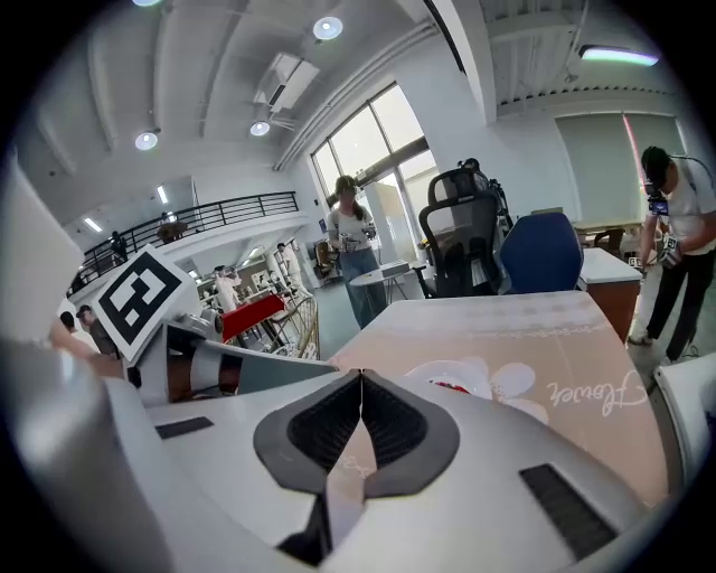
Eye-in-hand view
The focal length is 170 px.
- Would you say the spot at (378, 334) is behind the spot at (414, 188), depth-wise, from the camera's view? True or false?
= False
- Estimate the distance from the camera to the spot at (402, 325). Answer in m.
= 0.48
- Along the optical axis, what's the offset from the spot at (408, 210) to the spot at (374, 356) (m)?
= -3.39
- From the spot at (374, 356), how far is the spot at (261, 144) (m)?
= 7.53
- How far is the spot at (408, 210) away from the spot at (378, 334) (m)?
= 4.00
